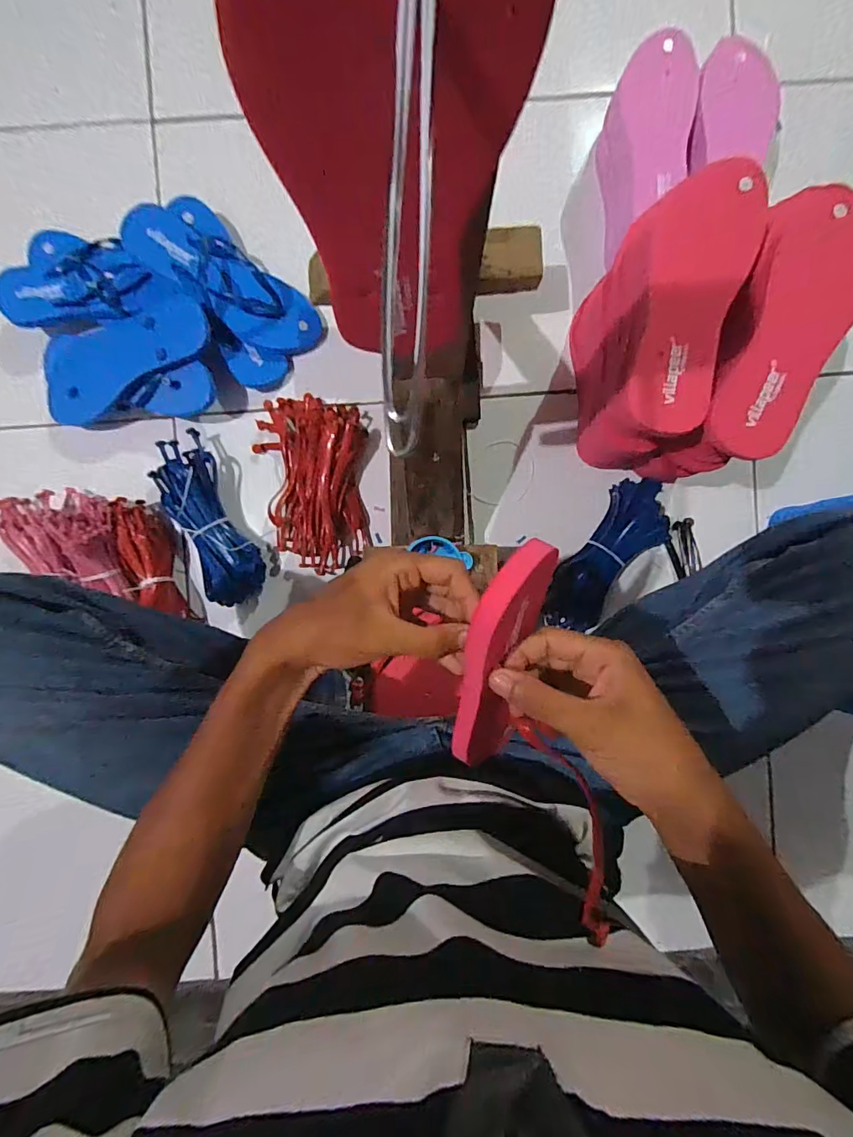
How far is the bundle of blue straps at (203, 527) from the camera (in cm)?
63.9
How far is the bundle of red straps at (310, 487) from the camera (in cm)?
64.4
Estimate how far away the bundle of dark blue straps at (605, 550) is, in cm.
64.6
